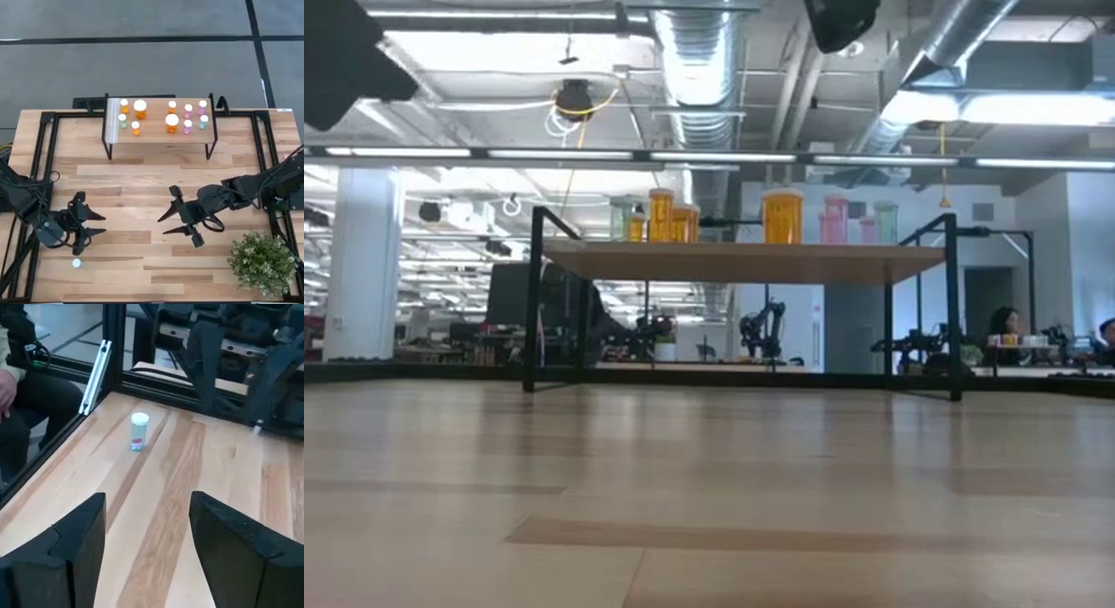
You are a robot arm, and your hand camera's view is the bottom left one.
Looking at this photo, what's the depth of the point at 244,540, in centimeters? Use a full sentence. The range from the camera to the point at 244,540 is 6.9 centimeters.
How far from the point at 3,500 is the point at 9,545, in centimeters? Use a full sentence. A straight line from the point at 9,545 to the point at 3,500 would be 7.1 centimeters long.
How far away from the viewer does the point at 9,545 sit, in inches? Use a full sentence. In camera coordinates, the point at 9,545 has a depth of 12.1 inches.
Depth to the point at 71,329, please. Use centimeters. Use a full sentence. Along the camera's viewing axis, the point at 71,329 is 271.8 centimeters out.
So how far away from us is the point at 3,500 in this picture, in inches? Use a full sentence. The z-distance from the camera to the point at 3,500 is 13.8 inches.
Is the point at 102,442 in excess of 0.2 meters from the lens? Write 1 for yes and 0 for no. 1
